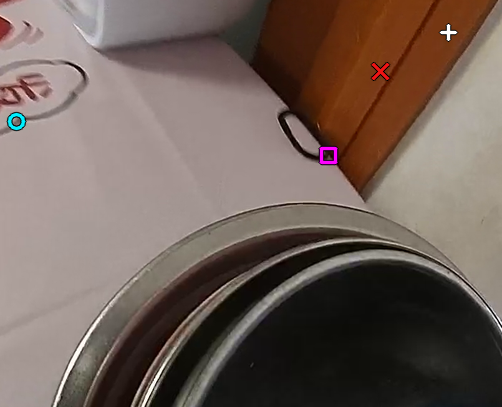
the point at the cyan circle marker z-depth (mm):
276
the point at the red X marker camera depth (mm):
284
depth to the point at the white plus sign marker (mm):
231
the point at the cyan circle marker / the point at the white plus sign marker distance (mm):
283
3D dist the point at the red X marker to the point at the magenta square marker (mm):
80
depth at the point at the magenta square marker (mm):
335
